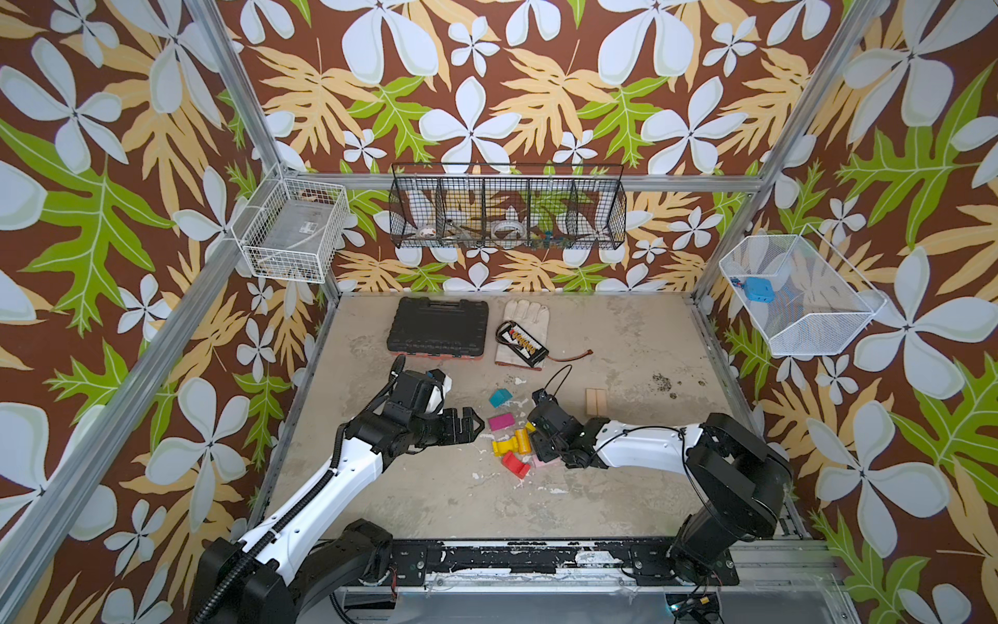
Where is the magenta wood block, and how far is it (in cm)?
(506, 420), 95.3 cm
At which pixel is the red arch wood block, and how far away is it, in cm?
(509, 460), 87.3 cm
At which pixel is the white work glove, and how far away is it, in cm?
(533, 318), 115.1 cm
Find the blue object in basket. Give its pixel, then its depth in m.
(760, 289), 0.874 m
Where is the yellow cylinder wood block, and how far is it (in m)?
(498, 447), 0.890 m
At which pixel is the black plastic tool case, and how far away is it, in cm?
(425, 327), 109.1 cm
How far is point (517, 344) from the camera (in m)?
1.07
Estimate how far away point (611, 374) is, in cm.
104.5
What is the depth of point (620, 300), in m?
1.22
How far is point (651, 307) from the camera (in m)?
1.21
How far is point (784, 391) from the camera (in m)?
0.89
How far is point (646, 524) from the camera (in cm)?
81.2
